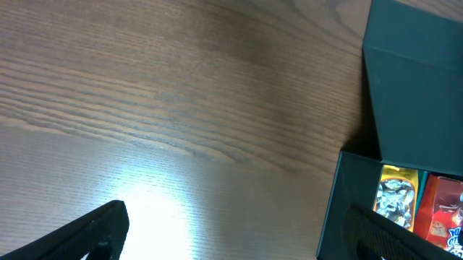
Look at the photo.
**Question:** Horizontal and vertical move so the jaws point at the lid seen at (414, 39)?
**Answer:** 290 mm right / 40 mm up

**Question:** distance left right from fingers to the biscuit-stick box seen at (439, 217)?
**Answer:** 288 mm right

**Question:** Please estimate how far the biscuit-stick box seen at (439, 217) lies ahead of the gripper tips along its pointing axis.
**Answer:** around 169 mm

